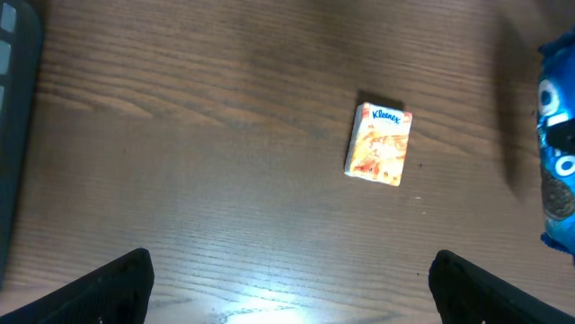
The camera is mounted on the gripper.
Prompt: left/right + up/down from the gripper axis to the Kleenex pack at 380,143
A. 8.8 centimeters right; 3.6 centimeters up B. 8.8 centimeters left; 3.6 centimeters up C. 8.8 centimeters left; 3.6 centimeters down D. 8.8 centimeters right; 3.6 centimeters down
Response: D.

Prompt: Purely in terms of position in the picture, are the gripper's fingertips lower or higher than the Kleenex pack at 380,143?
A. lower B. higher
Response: A.

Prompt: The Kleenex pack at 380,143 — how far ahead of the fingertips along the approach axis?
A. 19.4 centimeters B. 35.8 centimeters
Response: A.

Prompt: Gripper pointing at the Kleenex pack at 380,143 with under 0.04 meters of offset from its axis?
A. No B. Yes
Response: A.

